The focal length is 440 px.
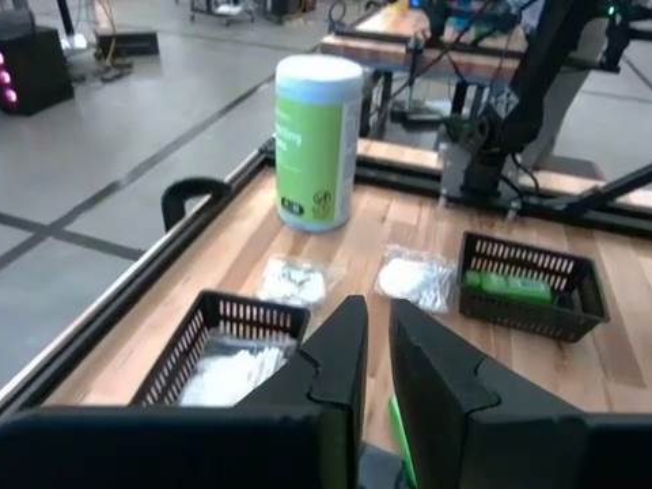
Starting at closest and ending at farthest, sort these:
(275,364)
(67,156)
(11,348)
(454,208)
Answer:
1. (275,364)
2. (454,208)
3. (11,348)
4. (67,156)

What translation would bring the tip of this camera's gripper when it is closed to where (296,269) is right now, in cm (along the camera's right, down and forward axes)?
(-4.7, 1.0, 41.5)

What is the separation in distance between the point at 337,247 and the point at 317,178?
0.098 m

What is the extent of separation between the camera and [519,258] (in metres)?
0.544

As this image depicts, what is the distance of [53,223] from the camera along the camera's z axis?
2158 millimetres

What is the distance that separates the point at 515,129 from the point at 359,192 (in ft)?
0.834

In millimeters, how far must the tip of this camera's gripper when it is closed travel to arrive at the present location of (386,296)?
425

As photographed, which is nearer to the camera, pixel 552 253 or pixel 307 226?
pixel 552 253

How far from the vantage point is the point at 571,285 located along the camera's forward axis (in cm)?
53.1

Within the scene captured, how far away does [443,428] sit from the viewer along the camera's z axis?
0.066 metres

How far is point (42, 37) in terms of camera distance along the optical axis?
3204mm

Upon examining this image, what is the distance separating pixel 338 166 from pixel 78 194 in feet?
7.411

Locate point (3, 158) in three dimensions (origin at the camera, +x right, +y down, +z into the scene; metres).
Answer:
(-1.937, -0.519, 2.674)

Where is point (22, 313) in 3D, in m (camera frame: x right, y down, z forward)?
(-1.134, 0.256, 1.658)

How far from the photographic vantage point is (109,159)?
273.2 cm

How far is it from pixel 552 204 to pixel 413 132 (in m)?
2.201

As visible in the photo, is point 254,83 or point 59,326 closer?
point 59,326

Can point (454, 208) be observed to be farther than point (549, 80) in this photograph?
Yes

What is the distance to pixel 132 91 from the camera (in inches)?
147.38

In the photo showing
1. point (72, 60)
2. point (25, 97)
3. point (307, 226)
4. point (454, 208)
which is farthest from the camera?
point (72, 60)

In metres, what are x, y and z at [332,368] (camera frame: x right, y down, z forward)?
(0.001, 0.019, 0.068)

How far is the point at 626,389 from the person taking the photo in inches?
17.06

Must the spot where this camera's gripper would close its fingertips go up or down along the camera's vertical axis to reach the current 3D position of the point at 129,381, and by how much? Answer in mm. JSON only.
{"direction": "down", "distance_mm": 109}

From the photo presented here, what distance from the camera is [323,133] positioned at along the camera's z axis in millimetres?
543

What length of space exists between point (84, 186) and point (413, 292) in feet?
8.018

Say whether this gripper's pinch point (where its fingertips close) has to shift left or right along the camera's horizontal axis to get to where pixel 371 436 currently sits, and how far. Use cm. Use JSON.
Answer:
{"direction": "right", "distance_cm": 2.7}

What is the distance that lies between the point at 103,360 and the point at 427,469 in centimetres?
43.8
